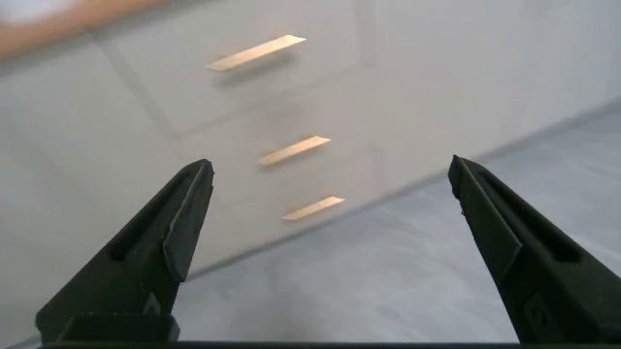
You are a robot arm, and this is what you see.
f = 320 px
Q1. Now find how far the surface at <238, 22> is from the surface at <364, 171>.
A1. Just about 510 millimeters.

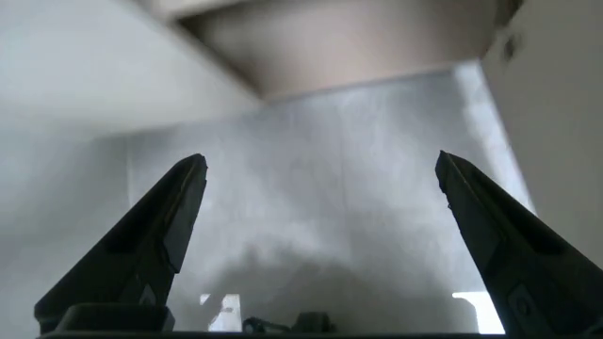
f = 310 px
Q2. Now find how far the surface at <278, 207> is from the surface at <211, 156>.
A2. Just about 210 millimeters.

